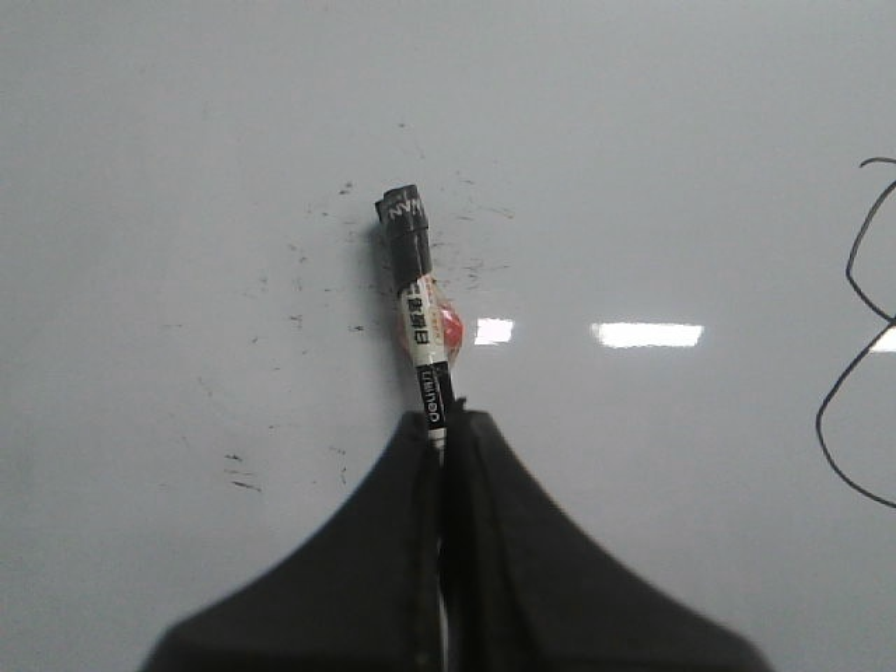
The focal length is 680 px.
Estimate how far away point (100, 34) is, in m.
0.335
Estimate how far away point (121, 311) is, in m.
0.324
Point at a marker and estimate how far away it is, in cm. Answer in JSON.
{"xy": [399, 210], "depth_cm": 30.2}
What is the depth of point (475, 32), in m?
0.340
